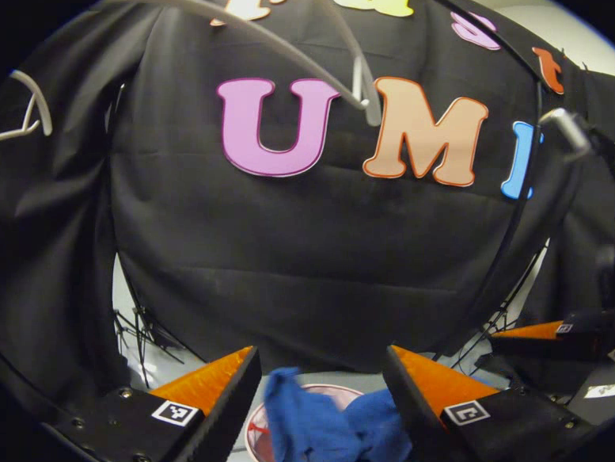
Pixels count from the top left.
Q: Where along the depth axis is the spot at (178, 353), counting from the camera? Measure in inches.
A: 40.7 inches
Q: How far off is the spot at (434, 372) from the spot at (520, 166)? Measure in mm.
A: 778 millimeters
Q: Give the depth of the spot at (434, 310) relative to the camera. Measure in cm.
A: 73.7 centimeters
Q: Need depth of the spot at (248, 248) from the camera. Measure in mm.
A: 717 millimeters
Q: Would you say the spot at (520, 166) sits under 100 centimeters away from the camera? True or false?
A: true
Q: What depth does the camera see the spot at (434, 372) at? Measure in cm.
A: 9.4 centimeters
